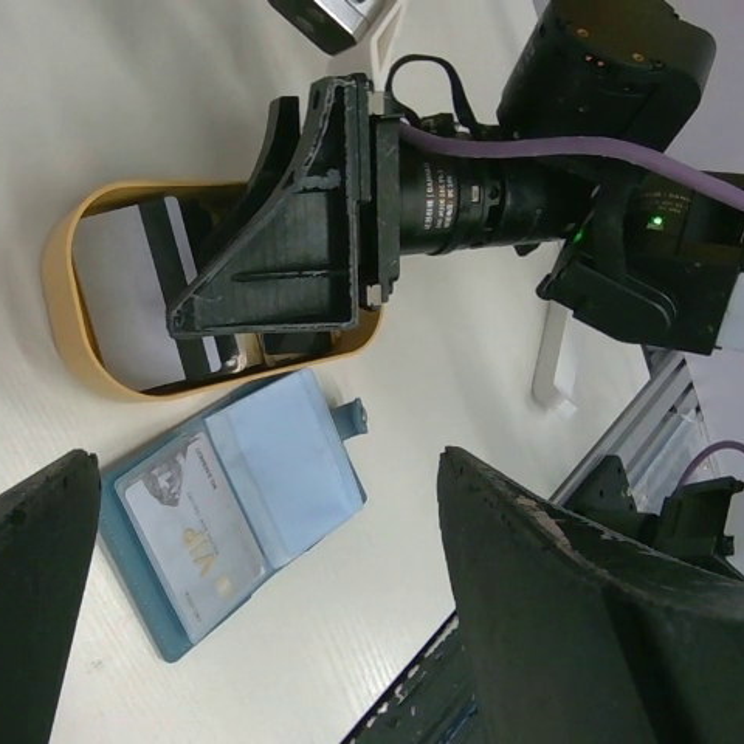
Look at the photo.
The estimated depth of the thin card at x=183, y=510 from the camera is 13.5 inches.
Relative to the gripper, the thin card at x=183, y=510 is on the left.
